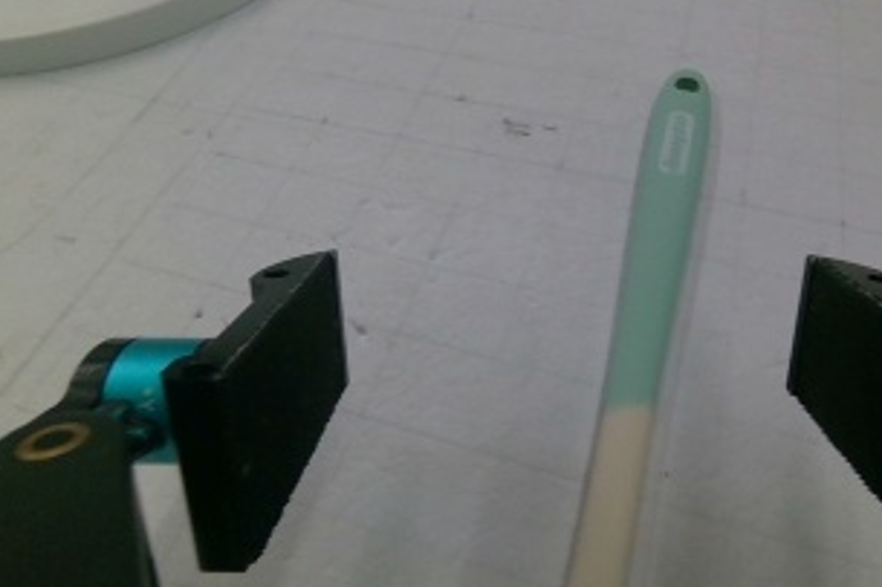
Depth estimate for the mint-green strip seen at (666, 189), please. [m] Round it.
0.16m.
